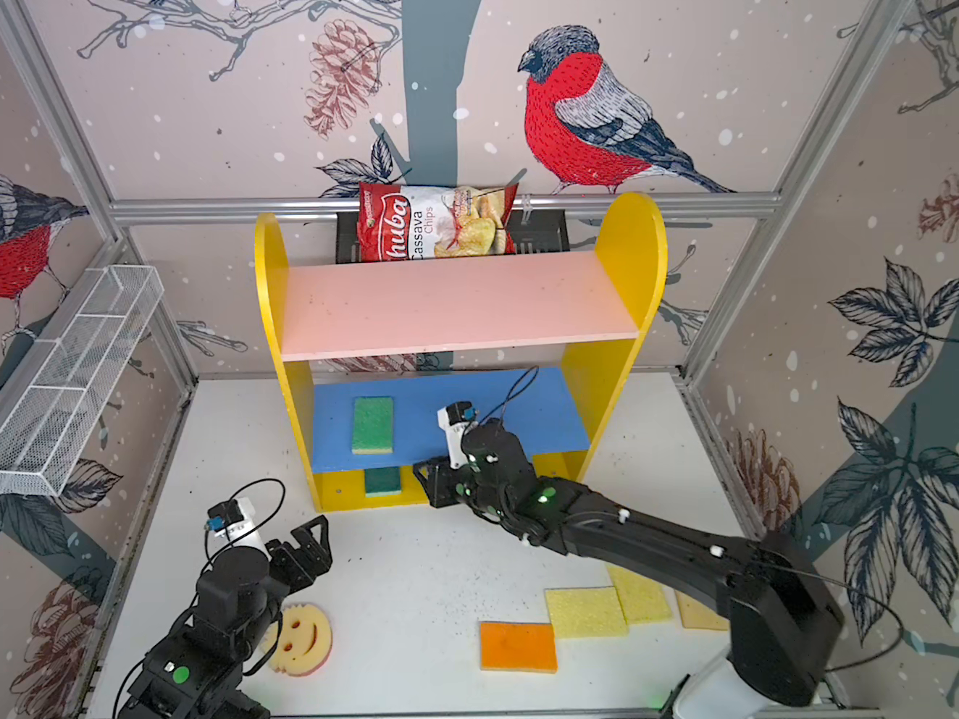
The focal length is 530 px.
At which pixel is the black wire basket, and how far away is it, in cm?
(536, 229), 95.0 cm
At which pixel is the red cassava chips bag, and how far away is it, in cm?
(398, 223), 88.3 cm
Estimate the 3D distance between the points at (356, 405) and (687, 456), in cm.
69.0
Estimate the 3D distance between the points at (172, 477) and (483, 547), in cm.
63.3
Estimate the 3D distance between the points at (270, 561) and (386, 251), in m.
0.535
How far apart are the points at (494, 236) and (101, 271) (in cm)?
67.3
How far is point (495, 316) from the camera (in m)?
0.741
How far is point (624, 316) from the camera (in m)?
0.746
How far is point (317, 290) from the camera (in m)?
0.782
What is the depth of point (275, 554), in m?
0.647
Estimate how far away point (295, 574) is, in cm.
65.5
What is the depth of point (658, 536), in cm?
52.6
